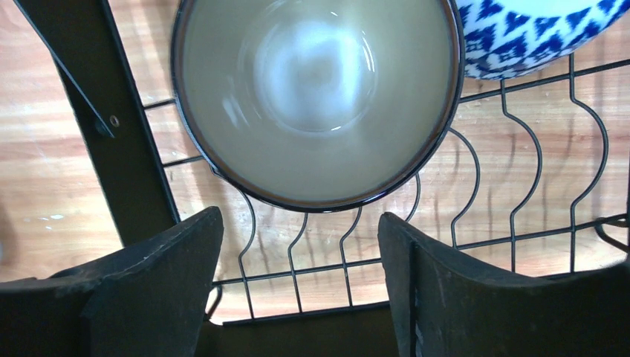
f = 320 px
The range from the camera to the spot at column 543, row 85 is 0.194 m.
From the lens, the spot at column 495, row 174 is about 0.210 m away.
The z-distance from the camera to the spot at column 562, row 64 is 0.190 m.
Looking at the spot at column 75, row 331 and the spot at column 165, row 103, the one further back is the spot at column 165, row 103.
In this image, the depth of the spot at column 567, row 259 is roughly 0.221 m.
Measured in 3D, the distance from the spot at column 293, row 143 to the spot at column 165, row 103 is 0.117 m.
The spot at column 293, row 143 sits 0.154 m from the camera.
